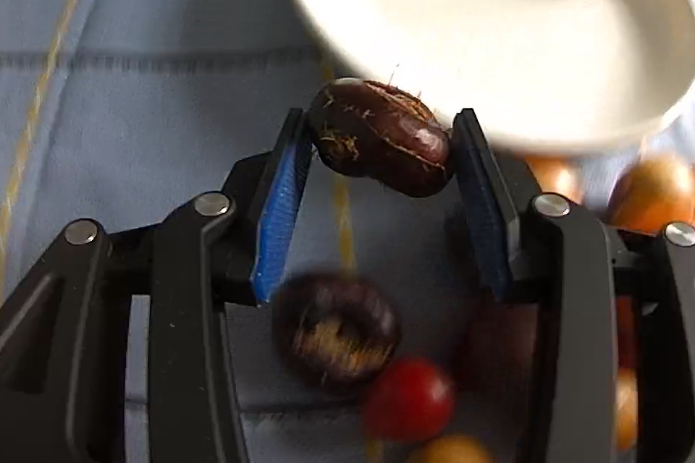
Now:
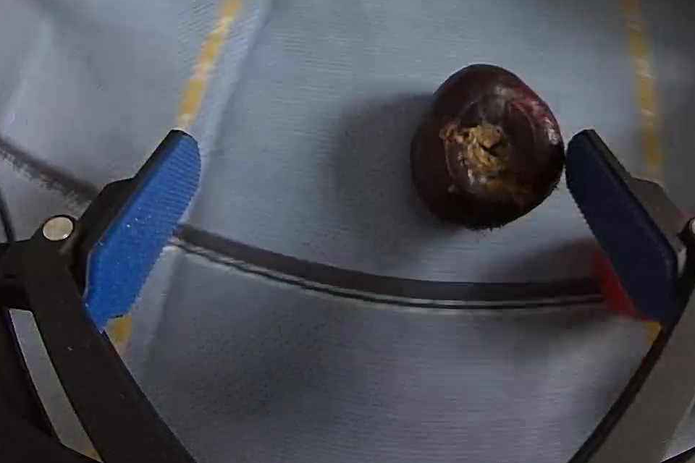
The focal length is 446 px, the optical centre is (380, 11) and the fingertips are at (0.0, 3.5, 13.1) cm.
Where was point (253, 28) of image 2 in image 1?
[29, 204]
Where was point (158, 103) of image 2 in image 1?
out of view
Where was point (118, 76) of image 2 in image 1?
out of view
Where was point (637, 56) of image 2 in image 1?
[340, 212]
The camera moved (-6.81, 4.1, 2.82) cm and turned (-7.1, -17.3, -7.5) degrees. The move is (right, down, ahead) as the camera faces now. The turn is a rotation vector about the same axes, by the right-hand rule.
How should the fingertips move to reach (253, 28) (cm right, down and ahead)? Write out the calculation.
In image 1: (29, 204)
Lens distortion: too large to triangulate
Depth by eye ≈ 15.9 cm
Right of the camera = (x − centre x) × depth / focal length = (253 − 380) × 15.9 / 446 = -4.5 cm
Down from the camera = (y − centre y) × depth / focal length = (28 − 11) × 15.9 / 446 = 0.6 cm
From the fingertips = (right, down, depth) − fingertips = (-4.5, 0.6, 15.9) − (0.0, 3.5, 13.1) = (-4.5, -2.9, 2.8) cm
Is that point where the fingertips would close? no
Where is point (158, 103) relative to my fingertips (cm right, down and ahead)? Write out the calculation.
In image 1: out of view, so can't triangulate
Depth by eye ≈ 14.0 cm
Right of the camera ≈ -7.7 cm
Down from the camera ≈ 3.2 cm
From the fingertips = (right, down, depth) − fingertips = (-7.7, 3.2, 14.0) − (0.0, 3.5, 13.1) = (-7.7, -0.3, 0.9) cm
Is that point where the fingertips would close? no
